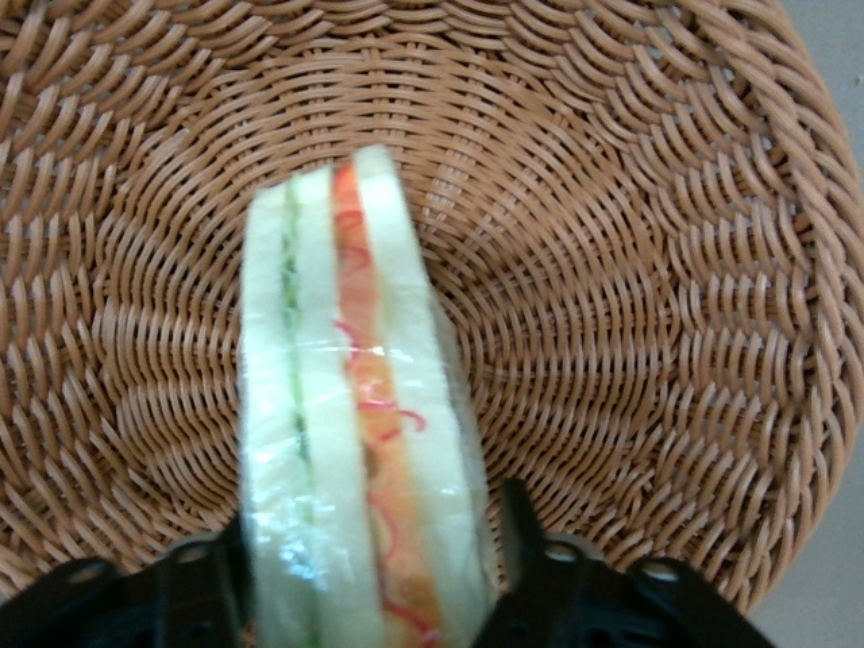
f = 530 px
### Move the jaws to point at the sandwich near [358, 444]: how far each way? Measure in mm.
7 millimetres to the left, 31 millimetres up

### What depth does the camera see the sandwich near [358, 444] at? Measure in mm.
126 millimetres

